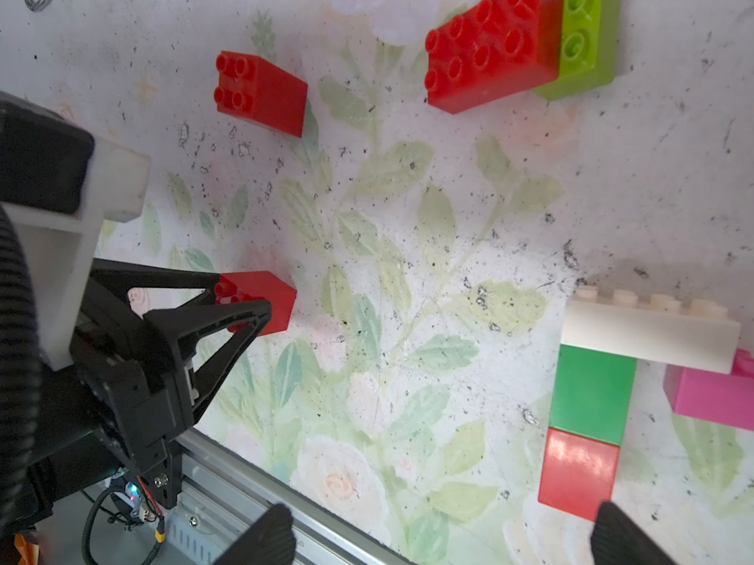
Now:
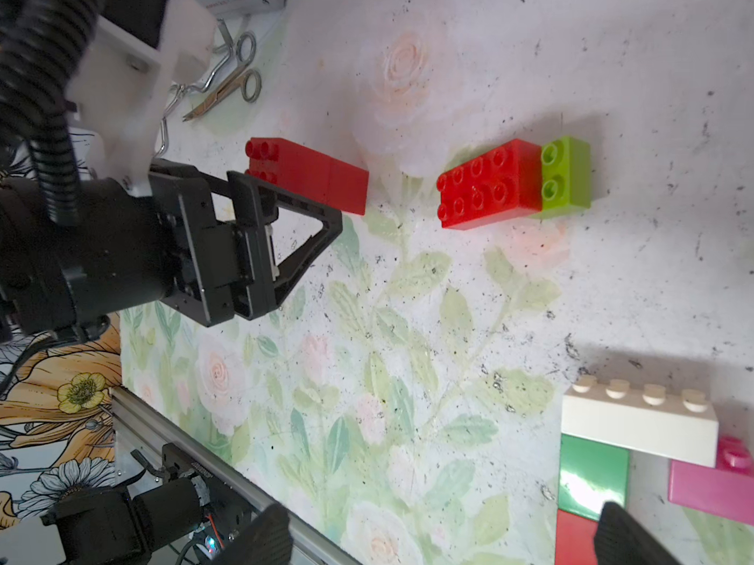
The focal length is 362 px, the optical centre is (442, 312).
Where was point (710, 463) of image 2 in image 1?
[727, 371]
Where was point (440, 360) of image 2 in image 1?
[415, 273]
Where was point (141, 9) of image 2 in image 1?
moved
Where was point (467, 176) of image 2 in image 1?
[469, 26]
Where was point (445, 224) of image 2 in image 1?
[434, 97]
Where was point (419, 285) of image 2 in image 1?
[393, 184]
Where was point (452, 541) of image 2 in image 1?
[419, 472]
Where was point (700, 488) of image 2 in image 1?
[709, 399]
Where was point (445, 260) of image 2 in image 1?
[427, 152]
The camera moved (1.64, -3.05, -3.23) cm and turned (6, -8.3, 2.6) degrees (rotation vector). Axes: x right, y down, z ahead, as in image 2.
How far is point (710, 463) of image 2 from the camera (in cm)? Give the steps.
In image 1: (727, 371)
Lens distortion: small, but non-square pixels can throw off triangulation
Estimated depth ≈ 15.1 cm
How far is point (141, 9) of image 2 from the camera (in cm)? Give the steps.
In image 1: it moved, so can't triangulate
Estimated depth ≈ 14.9 cm
